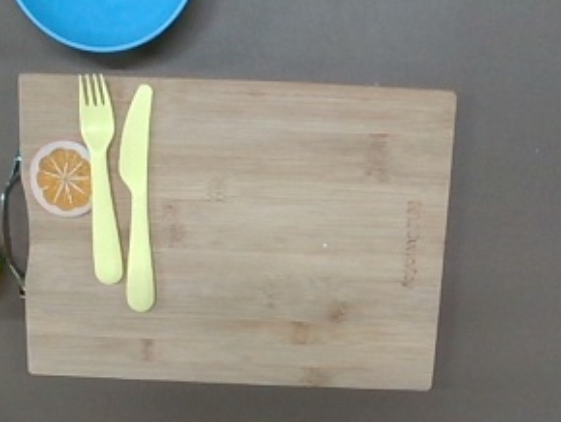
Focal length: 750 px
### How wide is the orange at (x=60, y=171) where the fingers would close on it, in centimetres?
4.5 centimetres.

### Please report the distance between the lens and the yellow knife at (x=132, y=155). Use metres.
0.569 metres.

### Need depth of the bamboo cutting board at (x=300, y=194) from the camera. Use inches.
22.8 inches.

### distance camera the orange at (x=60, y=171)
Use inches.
22.6 inches.

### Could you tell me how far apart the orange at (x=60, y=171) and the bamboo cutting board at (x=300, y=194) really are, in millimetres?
184 millimetres.

